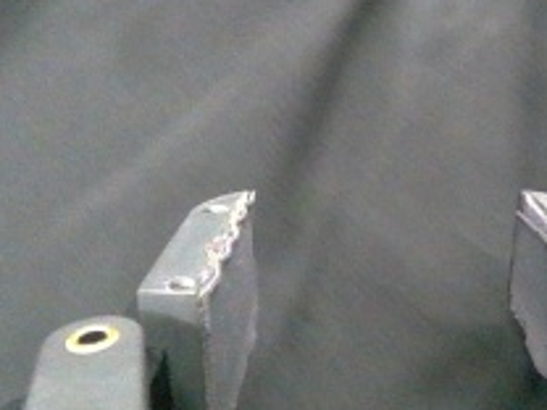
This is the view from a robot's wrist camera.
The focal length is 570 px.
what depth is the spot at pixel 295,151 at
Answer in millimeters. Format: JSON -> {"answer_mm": 179}
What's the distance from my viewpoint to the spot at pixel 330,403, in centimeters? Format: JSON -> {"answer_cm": 14.4}
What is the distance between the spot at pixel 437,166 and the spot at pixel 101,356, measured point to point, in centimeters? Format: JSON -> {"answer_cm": 12.3}
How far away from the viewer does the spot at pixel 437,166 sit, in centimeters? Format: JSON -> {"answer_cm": 16.7}
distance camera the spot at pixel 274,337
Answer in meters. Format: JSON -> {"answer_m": 0.155}
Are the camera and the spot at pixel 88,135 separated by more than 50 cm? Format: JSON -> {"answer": false}
